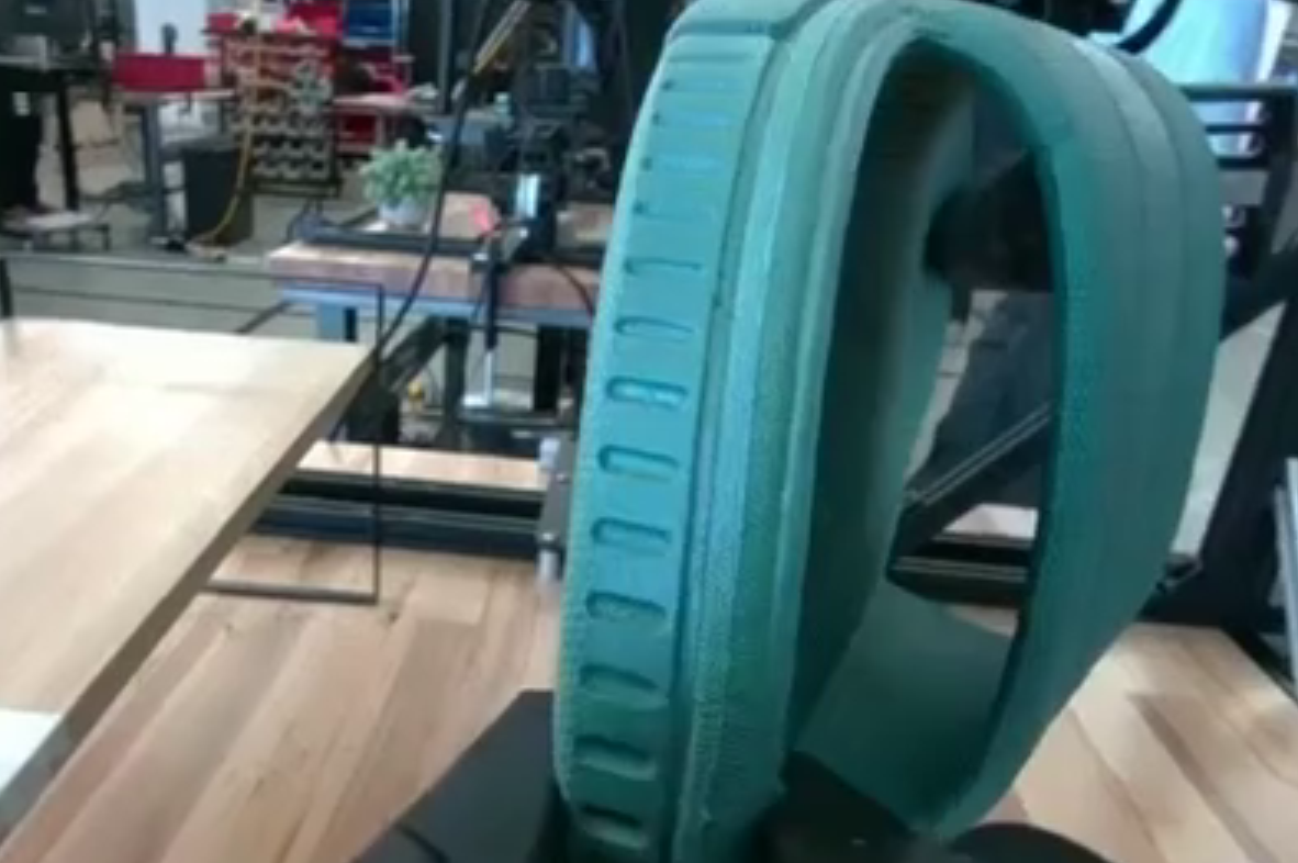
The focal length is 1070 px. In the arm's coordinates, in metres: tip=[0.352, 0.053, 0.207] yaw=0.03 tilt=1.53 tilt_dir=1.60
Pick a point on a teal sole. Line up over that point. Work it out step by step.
Teal sole: pixel (683, 555)
Where the gripper would land: (639, 748)
Gap right in the image ≈ -0.001 m
Gap up in the image ≈ -0.020 m (as if seen from straight overhead; perspective puts the point's pixel above the landing spot)
Image right, in the arm's axes = (cos(yaw), sin(yaw)) = (cos(0.03), sin(0.03)) = (1.000, 0.030)
Image up, in the arm's axes = (-sin(yaw), cos(yaw)) = (-0.030, 1.000)
Move = gap right × image right + gap up × image up = -0.001 × (1.000, 0.030) + (-0.020) × (-0.030, 1.000) = (0.000, -0.020) m
New position = tip + move = (0.352, 0.053) + (0.000, -0.020) = (0.352, 0.033) m
Length of the move = √(0.000² + (-0.020)²) = 0.02000 m
Already lined up (within 0.02 m)? 0.02000 ≥ 0.02, so no
